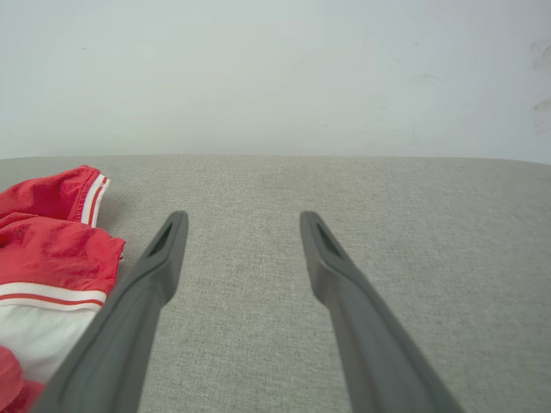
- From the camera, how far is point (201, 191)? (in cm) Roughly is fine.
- Roughly 34cm
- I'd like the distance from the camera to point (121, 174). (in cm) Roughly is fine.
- Roughly 40cm
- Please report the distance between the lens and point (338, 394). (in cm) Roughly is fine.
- Roughly 17cm
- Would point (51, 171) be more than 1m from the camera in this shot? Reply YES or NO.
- NO
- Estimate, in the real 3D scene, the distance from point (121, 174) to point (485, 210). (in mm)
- Roughly 460mm
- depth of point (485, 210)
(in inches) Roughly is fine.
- Roughly 12in
